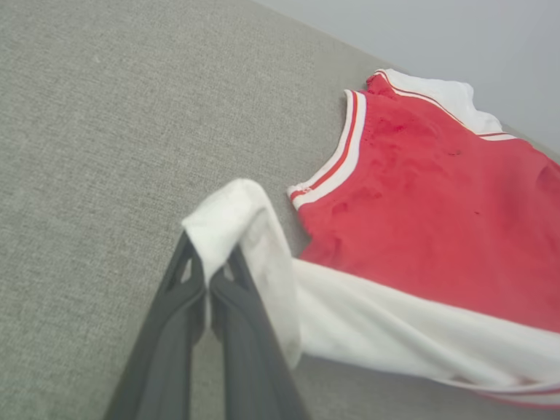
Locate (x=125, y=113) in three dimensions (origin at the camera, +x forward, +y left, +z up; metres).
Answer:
(0.198, 0.089, 0.057)

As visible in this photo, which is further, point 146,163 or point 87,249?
point 146,163

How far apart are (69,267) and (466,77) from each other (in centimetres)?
67.4

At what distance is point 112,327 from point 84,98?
0.13m

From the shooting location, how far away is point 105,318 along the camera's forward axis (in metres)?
0.14

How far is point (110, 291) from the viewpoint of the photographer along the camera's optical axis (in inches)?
5.85

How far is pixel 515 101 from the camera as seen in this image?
0.66 metres

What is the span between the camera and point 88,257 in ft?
0.50

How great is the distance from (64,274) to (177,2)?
0.26 metres

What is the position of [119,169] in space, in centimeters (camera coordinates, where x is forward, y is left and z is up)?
(17.7, 8.4, 2.1)

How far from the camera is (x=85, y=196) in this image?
0.537 feet

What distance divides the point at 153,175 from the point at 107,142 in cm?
3.3

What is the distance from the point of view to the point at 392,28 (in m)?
0.59

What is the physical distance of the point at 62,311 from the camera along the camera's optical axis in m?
0.14

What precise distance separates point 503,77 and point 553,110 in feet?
0.36

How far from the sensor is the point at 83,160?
0.17 meters

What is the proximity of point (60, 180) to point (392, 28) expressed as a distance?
58.3 cm

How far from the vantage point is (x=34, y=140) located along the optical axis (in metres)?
0.17

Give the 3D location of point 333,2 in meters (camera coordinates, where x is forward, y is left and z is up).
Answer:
(0.575, -0.081, 0.325)
